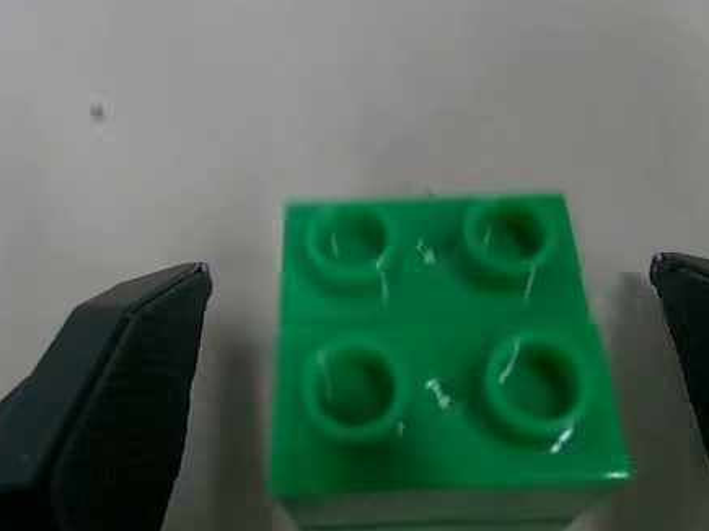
(1) Could you estimate how far the point at (x=382, y=489) is from the camera, in cm?
Solution: 6.4
(2) The point at (x=585, y=372) is how far from the camera, in cm?
Solution: 6.6
(3) Camera-to-green cube at pixel (x=434, y=351) range, in cm?
Solution: 7.1
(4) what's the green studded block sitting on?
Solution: a plain pale grey surface
(5) How far is it from the green cube at pixel (x=434, y=351) over to the point at (x=458, y=210), in cm?
Solution: 1.9
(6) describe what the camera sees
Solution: A shiny green plastic toy brick with four hollow round studs sits on a plain light grey surface. Black gripper fingers come in on the left and right, with the brick between them. The image is a bit blurry and there's a small dark speck at the upper left.
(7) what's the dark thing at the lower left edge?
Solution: one of the gripper's black fingers
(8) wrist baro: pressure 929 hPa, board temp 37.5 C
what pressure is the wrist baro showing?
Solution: It's showing 929 hPa.
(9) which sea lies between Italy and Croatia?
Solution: the Adriatic Sea
